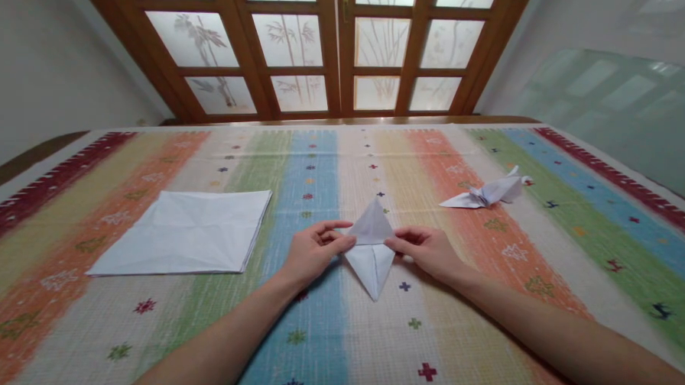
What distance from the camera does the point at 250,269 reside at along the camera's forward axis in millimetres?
358

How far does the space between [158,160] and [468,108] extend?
2.401 metres

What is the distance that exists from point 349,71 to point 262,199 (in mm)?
1932

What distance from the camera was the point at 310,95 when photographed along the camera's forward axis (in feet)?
6.837

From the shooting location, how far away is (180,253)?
374 mm

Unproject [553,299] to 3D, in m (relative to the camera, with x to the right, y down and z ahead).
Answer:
(0.299, 0.203, 0.303)

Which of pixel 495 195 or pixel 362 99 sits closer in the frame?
pixel 495 195

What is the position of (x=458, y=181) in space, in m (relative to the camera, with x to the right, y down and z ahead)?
(0.261, -0.032, 0.515)

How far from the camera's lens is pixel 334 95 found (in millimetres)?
2060

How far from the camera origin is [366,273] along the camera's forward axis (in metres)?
0.317

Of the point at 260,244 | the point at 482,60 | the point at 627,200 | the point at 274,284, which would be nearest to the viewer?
the point at 274,284

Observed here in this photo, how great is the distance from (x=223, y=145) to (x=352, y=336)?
2.062ft

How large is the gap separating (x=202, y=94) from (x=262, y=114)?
444mm

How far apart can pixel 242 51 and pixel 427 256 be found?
6.885 feet

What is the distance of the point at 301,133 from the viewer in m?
0.708

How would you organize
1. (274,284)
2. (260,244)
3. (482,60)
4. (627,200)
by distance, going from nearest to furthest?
(274,284)
(260,244)
(627,200)
(482,60)

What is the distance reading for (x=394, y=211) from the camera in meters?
0.446

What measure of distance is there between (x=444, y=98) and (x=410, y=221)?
2.184 m

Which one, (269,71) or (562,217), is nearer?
(562,217)

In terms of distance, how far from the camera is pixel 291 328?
0.951 ft

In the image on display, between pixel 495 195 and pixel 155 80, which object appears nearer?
pixel 495 195

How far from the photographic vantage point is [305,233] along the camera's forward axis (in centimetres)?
32.7

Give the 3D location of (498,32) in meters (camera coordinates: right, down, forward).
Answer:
(1.076, -1.456, 1.622)
